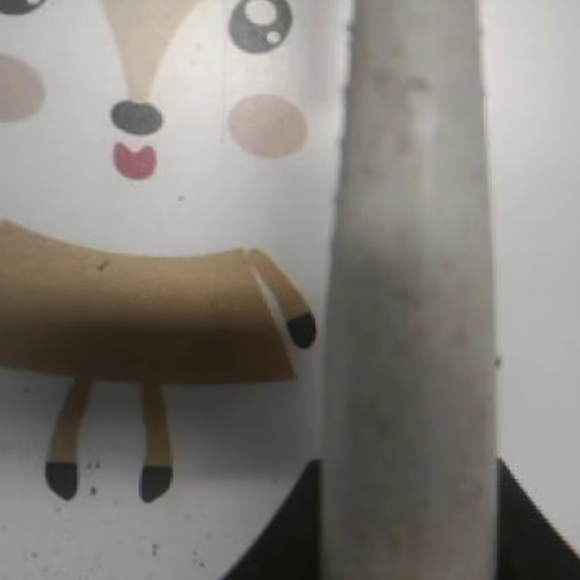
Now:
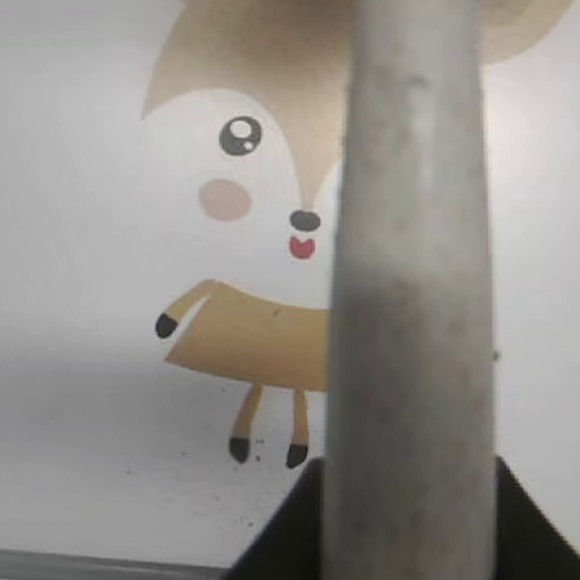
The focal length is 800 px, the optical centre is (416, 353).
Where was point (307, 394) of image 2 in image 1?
[165, 390]
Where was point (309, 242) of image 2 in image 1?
[147, 152]
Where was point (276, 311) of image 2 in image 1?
[103, 263]
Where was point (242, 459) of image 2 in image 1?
[68, 494]
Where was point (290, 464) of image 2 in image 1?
[146, 496]
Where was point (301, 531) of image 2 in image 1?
on the gripper
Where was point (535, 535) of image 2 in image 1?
on the gripper
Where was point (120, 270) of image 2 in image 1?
out of view
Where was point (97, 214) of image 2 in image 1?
out of view
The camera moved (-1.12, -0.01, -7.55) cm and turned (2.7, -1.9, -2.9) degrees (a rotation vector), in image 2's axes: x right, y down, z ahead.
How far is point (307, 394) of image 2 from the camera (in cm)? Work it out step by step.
Same point in image 1: (165, 390)
Lens distortion: small
With the camera's turn undone = (165, 390) rotated by (-2.7, 1.9, 2.9) degrees = (191, 415)
Parallax in x = 191 − 307 = -116 px
Pixels from centre = 191 − 416 = -225 px
Depth = (focal length × move right − pixels from centre × move ahead) ÷ parallax = (800 × (-1.12) − (-225) × (-7.55)) ÷ (-116) = (-896 − 1698.75) ÷ (-116) = -2594.75 ÷ (-116) = 22.4 cm
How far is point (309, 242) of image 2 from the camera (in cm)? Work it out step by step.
Same point in image 1: (147, 152)
Lens distortion: small
With the camera's turn undone = (147, 152) rotated by (-2.7, 1.9, 2.9) degrees = (188, 181)
Parallax in x = 188 − 309 = -121 px
Pixels from centre = 188 − 416 = -228 px
Depth = (focal length × move right − pixels from centre × move ahead) ÷ parallax = (800 × (-1.12) − (-228) × (-7.55)) ÷ (-121) = (-896 − 1721.4) ÷ (-121) = -2617.4 ÷ (-121) = 21.6 cm
